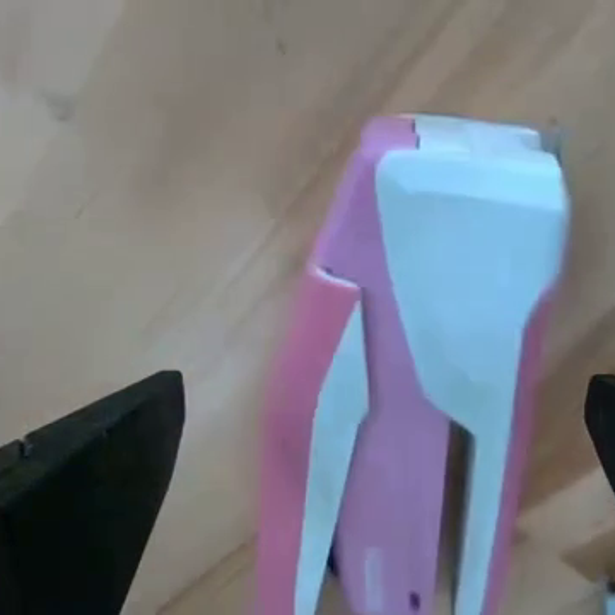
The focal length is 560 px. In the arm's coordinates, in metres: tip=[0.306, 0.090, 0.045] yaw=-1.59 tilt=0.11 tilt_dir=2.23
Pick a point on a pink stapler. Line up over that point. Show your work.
Pink stapler: pixel (407, 359)
Going straight down, the gripper lands at: (388, 369)
Offset right in the picture ≈ 0.004 m
Offset up in the picture ≈ 0.003 m
Picture right, in the arm's axes = (cos(yaw), sin(yaw)) = (cos(-1.59), sin(-1.59)) = (-0.019, -1.000)
Picture up, in the arm's axes = (-sin(yaw), cos(yaw)) = (1.000, -0.019)
Move = offset right · picture right + offset up · picture up = 0.004 · (-0.019, -1.000) + 0.003 · (1.000, -0.019) = (0.003, -0.004) m
Goal = tip + move = (0.306, 0.090) + (0.003, -0.004) = (0.309, 0.086) m
Length of the move = √(0.003² + (-0.004)²) = 0.005 m
Lined up before moving (within 0.02 m)? 0.005 < 0.02, so yes
